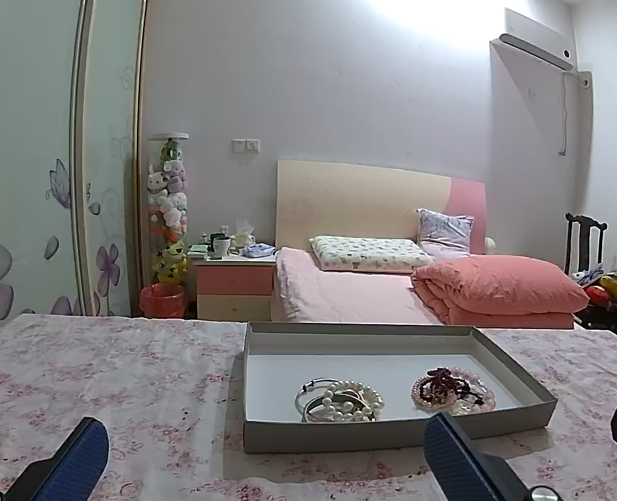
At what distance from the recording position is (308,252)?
7.849 ft

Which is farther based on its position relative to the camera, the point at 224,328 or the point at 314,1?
the point at 314,1

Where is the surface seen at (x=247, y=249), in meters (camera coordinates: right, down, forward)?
(-0.354, -0.006, 2.202)

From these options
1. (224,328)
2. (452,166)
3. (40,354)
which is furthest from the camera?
(452,166)

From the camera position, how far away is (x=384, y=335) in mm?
493

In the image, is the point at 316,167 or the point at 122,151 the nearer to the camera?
the point at 122,151

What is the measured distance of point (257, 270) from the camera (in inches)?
82.87

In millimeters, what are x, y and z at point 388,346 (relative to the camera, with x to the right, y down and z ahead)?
(108, 124, 490)

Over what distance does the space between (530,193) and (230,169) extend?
2292mm

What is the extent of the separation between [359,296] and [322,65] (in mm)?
1556

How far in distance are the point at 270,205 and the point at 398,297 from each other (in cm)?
109.0

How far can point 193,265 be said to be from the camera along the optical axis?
2.17m

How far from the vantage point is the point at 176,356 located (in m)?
0.43

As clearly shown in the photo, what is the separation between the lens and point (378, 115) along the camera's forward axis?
2404 millimetres

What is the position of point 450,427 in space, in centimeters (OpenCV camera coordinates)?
(4.1, 4.7, 9.2)

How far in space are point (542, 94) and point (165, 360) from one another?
11.056 feet

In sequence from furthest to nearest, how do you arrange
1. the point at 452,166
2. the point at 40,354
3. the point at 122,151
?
the point at 452,166, the point at 122,151, the point at 40,354

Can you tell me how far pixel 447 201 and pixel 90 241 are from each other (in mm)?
2191

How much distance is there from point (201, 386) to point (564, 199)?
3.39m

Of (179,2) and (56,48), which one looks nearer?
(56,48)

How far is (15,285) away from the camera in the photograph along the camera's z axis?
37.37 inches

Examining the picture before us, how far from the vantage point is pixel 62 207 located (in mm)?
1296

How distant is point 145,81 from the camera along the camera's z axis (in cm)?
212.5
